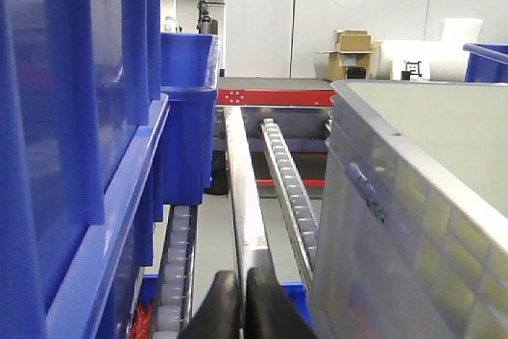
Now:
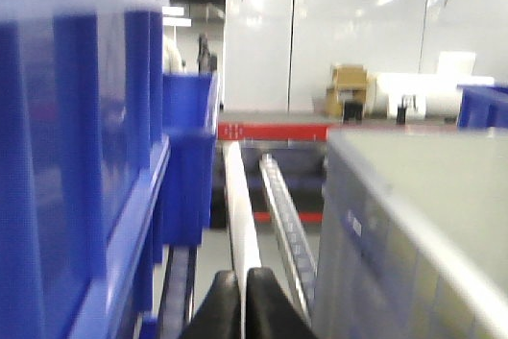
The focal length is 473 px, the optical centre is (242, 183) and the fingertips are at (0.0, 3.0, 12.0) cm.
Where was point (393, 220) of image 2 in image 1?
[401, 163]
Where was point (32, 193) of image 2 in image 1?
[19, 130]
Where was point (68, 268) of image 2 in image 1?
[66, 214]
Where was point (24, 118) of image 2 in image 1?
[8, 50]
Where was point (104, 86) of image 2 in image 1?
[98, 42]
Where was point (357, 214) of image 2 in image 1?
[362, 164]
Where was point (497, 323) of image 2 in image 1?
out of view
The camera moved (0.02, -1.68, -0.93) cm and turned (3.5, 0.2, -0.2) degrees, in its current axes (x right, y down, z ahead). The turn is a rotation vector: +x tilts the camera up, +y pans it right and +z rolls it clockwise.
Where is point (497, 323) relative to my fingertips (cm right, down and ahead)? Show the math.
Same point in image 1: out of view, so can't triangulate
Depth by eye ≈ 16.3 cm
Right of the camera = (x - centre x) · depth / focal length = (497 - 242) · 16.3 / 473 = 8.8 cm
Down from the camera = (y - centre y) · depth / focal length = (323 - 183) · 16.3 / 473 = 4.8 cm
From the fingertips = (right, down, depth) - fingertips = (8.8, 4.8, 16.3) - (0.0, 3.0, 12.0) = (8.8, 1.8, 4.3) cm
Between the fingers? no
